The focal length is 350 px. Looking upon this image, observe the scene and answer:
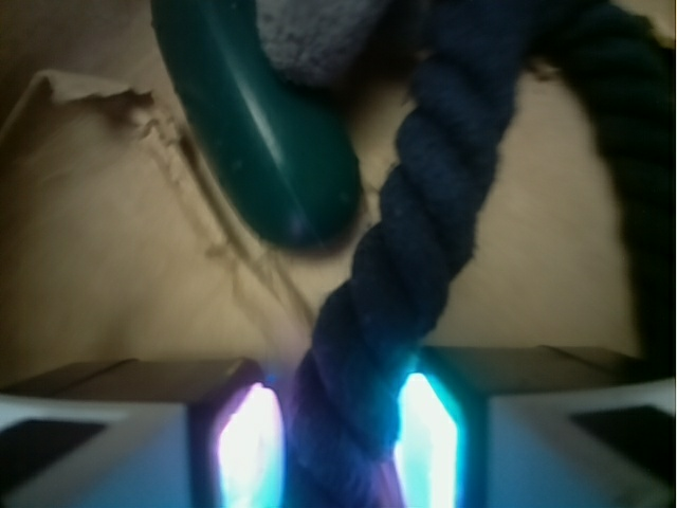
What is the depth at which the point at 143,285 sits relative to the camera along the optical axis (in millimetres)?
72

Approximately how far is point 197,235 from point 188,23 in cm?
3.7

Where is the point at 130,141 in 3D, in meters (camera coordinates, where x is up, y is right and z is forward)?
(0.025, -0.040, 0.072)

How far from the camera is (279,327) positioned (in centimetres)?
6.9

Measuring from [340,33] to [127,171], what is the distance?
2.07 inches

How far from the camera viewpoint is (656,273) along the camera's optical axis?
2.50 inches

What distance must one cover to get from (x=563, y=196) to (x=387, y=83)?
0.04 m

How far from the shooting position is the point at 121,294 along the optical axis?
7.2 centimetres

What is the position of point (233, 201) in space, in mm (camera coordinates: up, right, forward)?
(10, -16, 61)

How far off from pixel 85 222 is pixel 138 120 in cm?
2.5

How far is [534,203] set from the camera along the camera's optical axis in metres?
0.07

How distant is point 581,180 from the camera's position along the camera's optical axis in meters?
0.07

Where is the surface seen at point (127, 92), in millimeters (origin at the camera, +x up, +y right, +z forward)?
(31, -37, 63)

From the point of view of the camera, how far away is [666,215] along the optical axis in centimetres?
6.1

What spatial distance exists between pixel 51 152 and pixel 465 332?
0.10m

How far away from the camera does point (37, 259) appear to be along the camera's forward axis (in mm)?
73

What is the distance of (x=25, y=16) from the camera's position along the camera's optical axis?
0.07m
